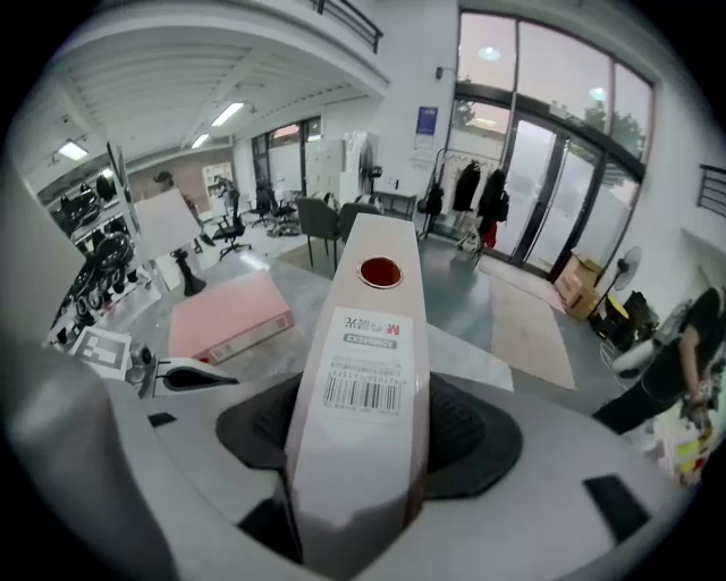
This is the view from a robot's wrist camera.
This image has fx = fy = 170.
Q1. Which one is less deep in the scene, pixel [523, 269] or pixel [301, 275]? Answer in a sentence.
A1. Of pixel [523, 269] and pixel [301, 275], the camera is closer to pixel [301, 275].

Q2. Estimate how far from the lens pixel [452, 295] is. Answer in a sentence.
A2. In camera coordinates, pixel [452, 295] has a depth of 1.8 meters.

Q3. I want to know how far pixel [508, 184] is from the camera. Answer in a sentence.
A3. The camera sees pixel [508, 184] at a depth of 2.0 meters.

